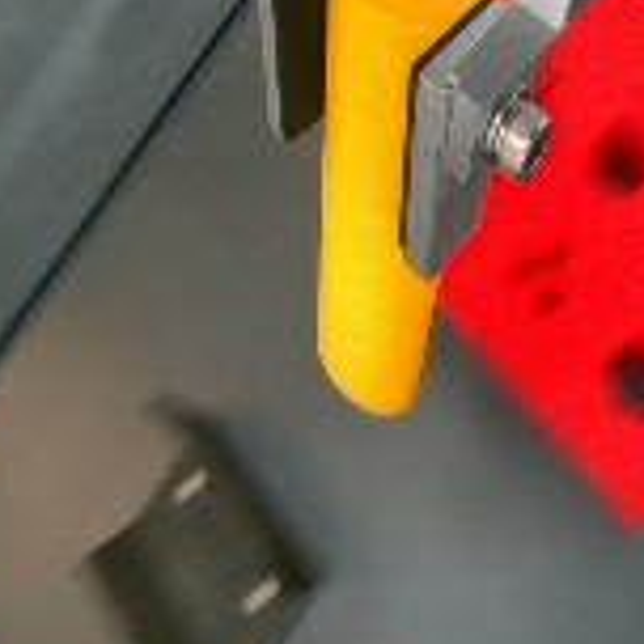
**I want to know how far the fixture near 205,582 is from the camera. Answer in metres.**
0.45 m

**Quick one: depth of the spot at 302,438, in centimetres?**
45 cm

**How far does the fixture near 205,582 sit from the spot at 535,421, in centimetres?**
23 cm

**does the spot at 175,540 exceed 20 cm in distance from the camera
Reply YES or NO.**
YES

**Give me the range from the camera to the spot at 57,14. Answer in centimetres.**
50 cm

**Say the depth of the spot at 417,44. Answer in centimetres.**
12 cm

